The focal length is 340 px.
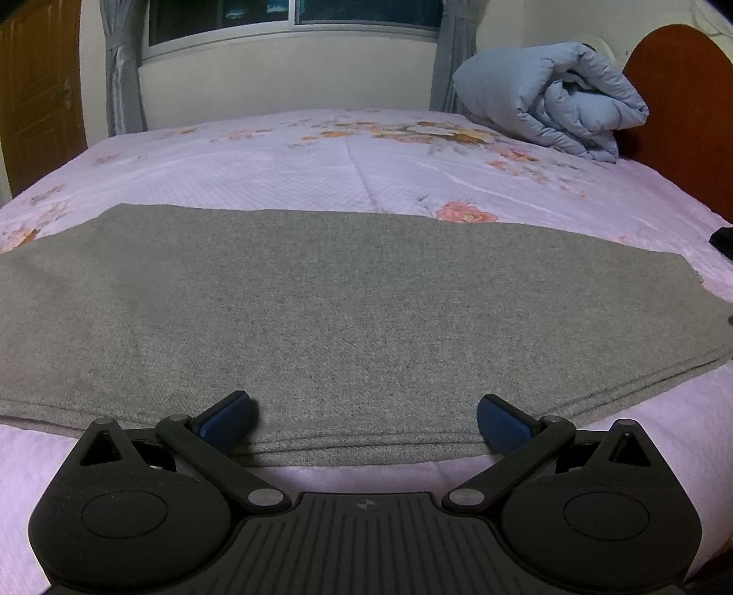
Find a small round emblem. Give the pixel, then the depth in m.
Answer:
(365, 505), 0.060 m

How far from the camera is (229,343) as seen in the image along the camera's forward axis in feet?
0.521

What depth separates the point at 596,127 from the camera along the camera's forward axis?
27.30 inches

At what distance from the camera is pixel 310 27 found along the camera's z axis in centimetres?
122.0

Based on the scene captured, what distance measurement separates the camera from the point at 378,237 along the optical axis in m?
0.241

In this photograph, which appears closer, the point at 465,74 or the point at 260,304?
the point at 260,304

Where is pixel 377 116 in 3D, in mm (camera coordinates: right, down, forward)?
(31, -602, 896)

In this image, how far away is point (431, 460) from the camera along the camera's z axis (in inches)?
4.68

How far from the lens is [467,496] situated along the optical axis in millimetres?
62

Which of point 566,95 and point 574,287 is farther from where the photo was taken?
point 566,95

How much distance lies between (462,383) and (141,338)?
6.42 inches

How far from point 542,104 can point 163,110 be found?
5.592ft

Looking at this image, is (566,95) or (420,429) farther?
(566,95)

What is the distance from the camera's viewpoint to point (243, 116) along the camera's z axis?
4.687 feet

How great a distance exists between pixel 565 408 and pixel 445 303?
0.286 feet

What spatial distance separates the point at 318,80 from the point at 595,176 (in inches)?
55.24

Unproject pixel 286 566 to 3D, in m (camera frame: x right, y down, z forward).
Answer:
(-0.013, 0.039, 0.043)

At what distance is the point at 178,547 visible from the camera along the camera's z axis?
0.138ft
